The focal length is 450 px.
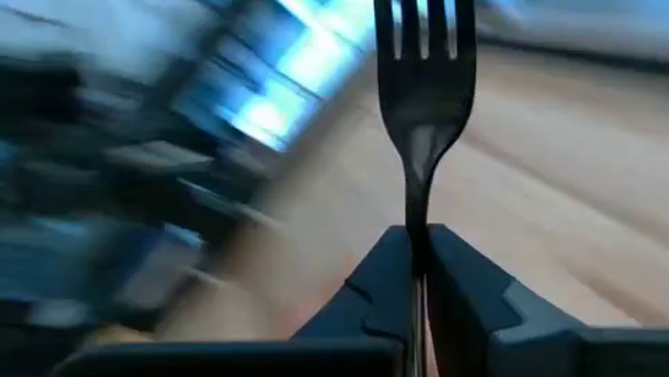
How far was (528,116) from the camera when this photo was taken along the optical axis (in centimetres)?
33.1

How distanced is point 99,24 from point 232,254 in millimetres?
1617

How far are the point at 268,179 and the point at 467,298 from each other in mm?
559

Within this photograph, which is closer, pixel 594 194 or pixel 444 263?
pixel 444 263

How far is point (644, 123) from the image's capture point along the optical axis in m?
0.259

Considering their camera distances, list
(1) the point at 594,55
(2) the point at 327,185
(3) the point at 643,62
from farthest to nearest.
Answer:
(2) the point at 327,185 > (1) the point at 594,55 > (3) the point at 643,62

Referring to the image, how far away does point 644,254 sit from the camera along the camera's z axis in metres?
0.225

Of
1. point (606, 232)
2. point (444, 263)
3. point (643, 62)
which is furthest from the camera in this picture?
point (643, 62)

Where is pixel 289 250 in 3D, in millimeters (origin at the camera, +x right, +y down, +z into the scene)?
(-45, 64, 480)

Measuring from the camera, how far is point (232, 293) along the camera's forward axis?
0.520m

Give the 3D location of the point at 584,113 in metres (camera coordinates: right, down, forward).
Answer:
(0.172, -0.051, 0.295)

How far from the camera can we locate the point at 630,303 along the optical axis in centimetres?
21.9

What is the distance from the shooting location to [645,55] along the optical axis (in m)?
0.279

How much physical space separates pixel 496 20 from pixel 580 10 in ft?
0.294

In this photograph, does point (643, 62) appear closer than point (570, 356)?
No

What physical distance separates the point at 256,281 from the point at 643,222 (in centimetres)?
37.3

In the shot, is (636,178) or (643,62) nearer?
(636,178)

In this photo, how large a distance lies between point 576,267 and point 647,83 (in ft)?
0.428

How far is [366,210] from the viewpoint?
41.9 centimetres

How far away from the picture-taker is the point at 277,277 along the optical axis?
0.471m

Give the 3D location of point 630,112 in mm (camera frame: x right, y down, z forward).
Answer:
(188, -48, 270)

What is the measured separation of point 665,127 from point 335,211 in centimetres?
28.7

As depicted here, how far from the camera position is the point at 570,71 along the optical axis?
32.1 cm
